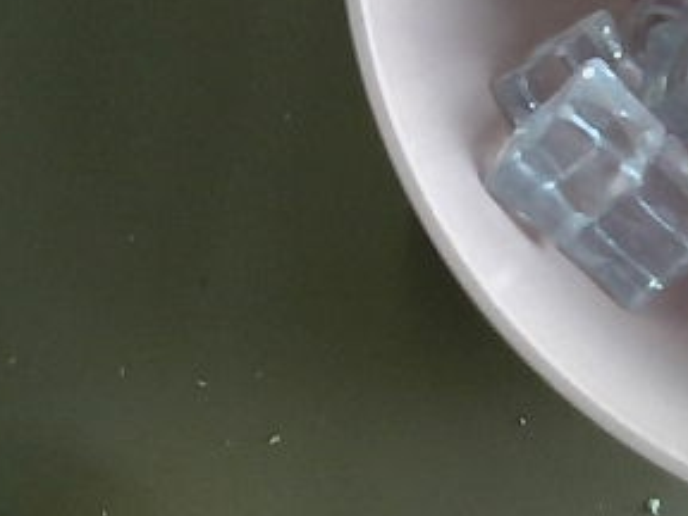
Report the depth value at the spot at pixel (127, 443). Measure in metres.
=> 0.309 m
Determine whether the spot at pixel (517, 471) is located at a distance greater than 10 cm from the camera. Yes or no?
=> yes
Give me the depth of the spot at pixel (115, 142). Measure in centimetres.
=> 30.4 cm
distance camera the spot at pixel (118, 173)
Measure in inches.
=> 12.0 in
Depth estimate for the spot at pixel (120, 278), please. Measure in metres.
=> 0.306 m
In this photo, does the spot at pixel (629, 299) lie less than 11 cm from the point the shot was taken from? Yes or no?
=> no
